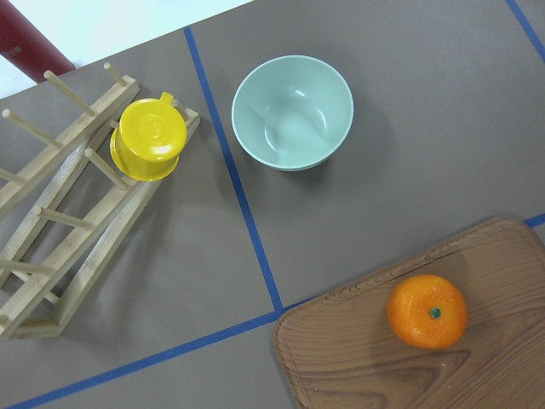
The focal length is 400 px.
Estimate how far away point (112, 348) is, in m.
0.46
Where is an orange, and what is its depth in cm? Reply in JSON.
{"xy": [427, 311], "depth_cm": 36.7}
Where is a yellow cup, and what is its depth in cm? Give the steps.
Position in the image: (149, 141)
Edge pixels: (136, 100), (159, 178)
Span in pixels = sqrt((159 - 136)^2 + (178 - 100)^2) = 81 px
Physical span: about 8.3 cm
Distance from the camera = focal length * physical span / span in pixels = 400 * 8.3 / 81 = 41.0 cm
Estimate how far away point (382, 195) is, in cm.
45.9
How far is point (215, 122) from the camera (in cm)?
50.9
